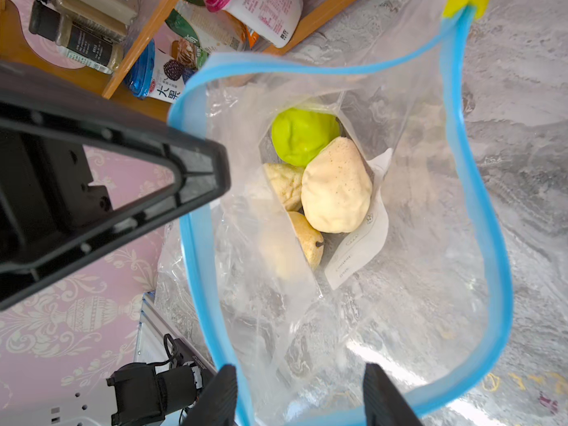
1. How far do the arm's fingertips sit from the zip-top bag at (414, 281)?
20.2 cm.
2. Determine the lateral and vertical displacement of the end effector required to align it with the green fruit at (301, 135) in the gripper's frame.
Right: 0.2 cm; up: 3.6 cm.
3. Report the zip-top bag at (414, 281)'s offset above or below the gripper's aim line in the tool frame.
Down: 7.5 cm.
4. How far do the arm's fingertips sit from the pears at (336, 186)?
18.4 cm.
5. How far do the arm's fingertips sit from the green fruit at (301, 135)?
23.5 cm.
